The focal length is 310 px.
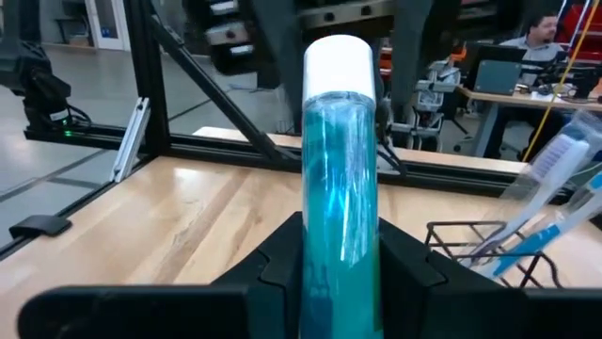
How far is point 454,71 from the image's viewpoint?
6.108ft

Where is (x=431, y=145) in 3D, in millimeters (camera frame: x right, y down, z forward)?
(908, -178, 2127)

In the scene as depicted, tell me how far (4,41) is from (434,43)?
0.682 meters

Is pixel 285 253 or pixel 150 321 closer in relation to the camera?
pixel 150 321

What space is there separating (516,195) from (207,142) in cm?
51.9

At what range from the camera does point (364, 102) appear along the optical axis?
0.269 ft

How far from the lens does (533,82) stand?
2.043 metres

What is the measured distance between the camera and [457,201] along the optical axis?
0.480m

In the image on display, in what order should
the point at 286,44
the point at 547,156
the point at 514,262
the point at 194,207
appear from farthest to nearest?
the point at 194,207 > the point at 514,262 > the point at 547,156 > the point at 286,44

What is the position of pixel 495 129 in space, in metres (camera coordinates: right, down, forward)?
(1.430, -0.306, 2.227)

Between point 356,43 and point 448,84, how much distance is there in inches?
80.34

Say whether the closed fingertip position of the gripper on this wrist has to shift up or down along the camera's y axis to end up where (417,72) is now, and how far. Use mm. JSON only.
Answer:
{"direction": "up", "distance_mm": 57}

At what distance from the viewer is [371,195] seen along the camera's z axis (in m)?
0.077

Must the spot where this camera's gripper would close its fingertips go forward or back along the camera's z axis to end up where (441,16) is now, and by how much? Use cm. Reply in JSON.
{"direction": "forward", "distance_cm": 3.4}

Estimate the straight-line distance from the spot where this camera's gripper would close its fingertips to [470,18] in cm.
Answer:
14.0

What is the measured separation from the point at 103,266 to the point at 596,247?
60.1cm

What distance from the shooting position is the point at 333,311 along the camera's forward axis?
0.068m

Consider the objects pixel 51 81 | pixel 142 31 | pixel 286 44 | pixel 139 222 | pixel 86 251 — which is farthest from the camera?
pixel 51 81

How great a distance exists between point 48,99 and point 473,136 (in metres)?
2.634

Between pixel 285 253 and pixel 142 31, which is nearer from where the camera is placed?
pixel 285 253

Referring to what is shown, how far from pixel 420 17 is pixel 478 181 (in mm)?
475

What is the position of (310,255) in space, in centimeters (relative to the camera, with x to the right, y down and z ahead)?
(0.2, 2.1, 7.3)

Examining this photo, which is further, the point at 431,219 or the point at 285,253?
the point at 431,219

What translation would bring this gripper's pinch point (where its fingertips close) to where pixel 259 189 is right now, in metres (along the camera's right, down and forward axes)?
(-0.079, 0.012, 0.371)

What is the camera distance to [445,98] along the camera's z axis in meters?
2.001

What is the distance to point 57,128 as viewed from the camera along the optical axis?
23.10 inches

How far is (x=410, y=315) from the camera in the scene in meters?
0.064
